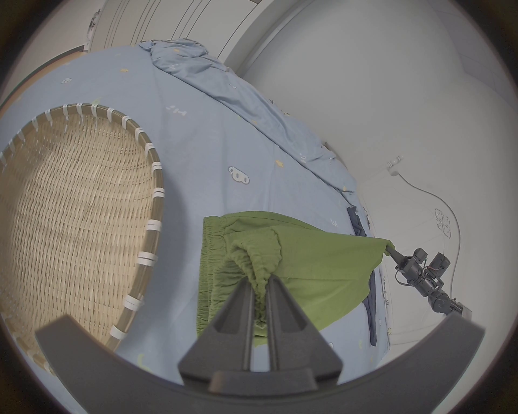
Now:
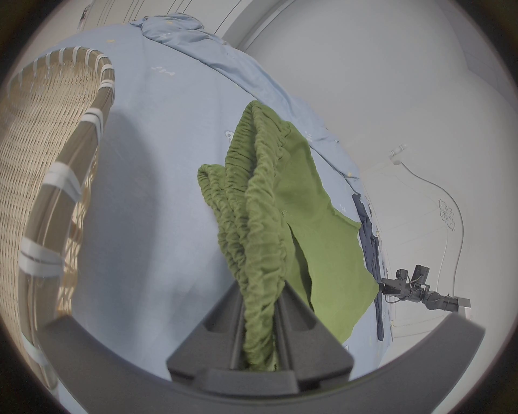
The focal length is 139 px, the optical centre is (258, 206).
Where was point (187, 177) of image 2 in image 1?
[203, 207]
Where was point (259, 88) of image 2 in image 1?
[258, 117]
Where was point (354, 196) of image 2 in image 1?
[349, 209]
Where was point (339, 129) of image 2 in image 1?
[338, 142]
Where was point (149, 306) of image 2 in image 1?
[180, 289]
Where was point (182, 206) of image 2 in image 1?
[201, 228]
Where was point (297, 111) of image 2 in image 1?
[292, 135]
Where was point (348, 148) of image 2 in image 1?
[347, 161]
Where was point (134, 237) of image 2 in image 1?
[172, 247]
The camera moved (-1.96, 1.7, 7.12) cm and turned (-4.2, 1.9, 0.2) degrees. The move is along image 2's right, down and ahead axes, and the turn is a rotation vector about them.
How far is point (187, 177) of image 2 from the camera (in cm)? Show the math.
Same point in image 1: (203, 207)
Lens distortion: too large to triangulate
Depth ≈ 13.1 cm
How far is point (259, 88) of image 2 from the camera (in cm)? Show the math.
Same point in image 1: (258, 117)
Lens distortion: too large to triangulate
Depth ≈ 37.1 cm
